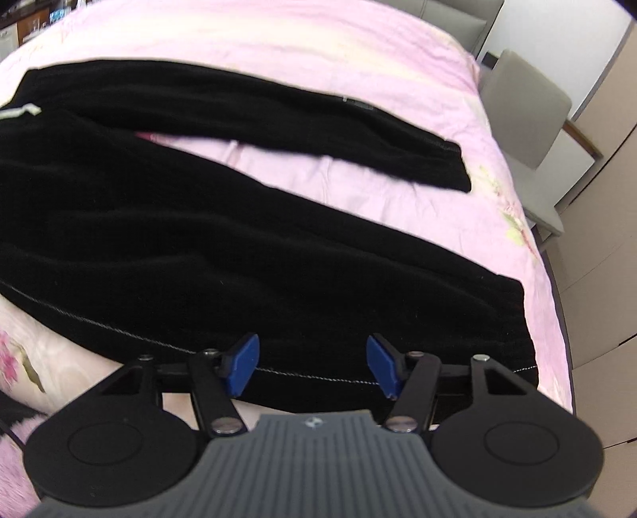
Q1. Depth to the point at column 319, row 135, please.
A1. It's roughly 403 mm from the lens.

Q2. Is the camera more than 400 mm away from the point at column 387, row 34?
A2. Yes.

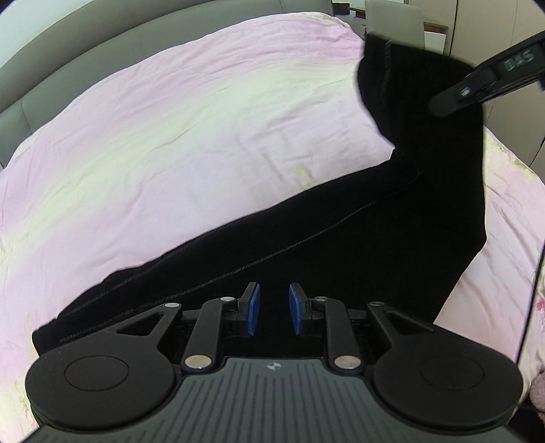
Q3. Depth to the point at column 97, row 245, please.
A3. It's roughly 338 mm from the lens.

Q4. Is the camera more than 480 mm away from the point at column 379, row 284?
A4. No.

